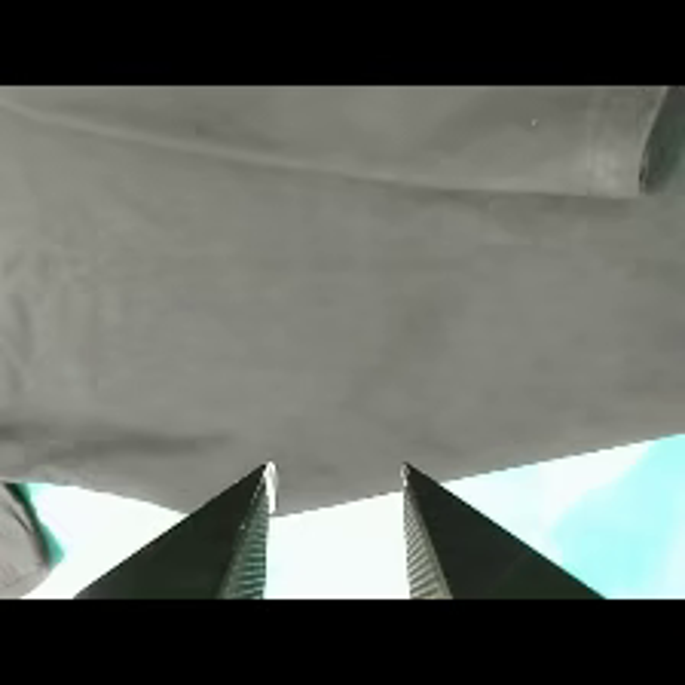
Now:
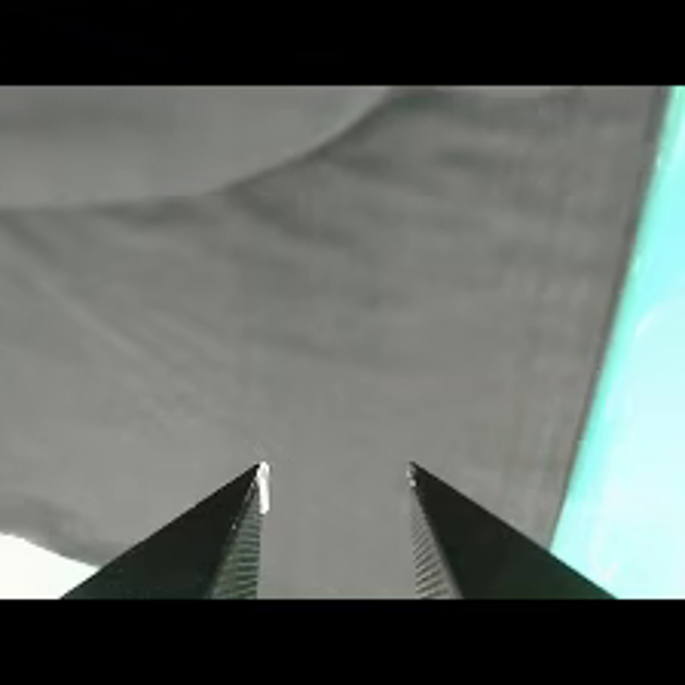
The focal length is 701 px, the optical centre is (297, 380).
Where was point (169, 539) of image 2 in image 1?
on the gripper
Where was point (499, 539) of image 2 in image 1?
on the gripper
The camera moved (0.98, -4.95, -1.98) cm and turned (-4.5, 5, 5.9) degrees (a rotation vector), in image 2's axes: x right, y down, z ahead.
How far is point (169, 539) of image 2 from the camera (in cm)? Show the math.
In image 1: it moves with the camera, so can't triangulate
Estimated depth ≈ 12.3 cm
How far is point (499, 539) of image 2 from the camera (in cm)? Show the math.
In image 1: it moves with the camera, so can't triangulate
Estimated depth ≈ 12.7 cm
